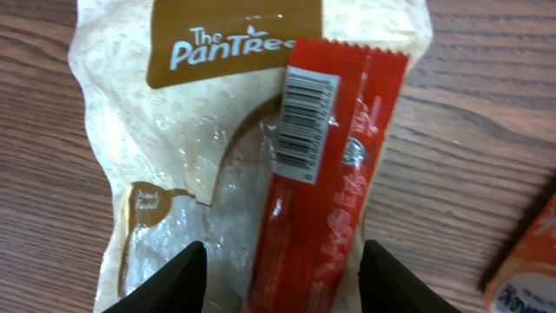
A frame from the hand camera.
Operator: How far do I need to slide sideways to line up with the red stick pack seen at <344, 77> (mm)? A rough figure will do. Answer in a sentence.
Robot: I'd say 20 millimetres to the right.
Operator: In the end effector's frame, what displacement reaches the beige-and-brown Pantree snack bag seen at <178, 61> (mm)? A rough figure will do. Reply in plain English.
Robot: Looks like 37 millimetres to the left, 58 millimetres up and 39 millimetres forward.
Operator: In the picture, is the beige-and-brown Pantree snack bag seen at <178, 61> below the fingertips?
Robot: No.
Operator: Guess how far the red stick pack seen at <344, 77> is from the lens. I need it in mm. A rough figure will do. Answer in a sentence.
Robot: It's roughly 81 millimetres from the lens.
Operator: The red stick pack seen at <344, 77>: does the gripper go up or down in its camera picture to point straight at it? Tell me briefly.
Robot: Up, toward the red stick pack seen at <344, 77>.
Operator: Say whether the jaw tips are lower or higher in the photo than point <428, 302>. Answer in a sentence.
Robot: The jaw tips are higher in the photo.
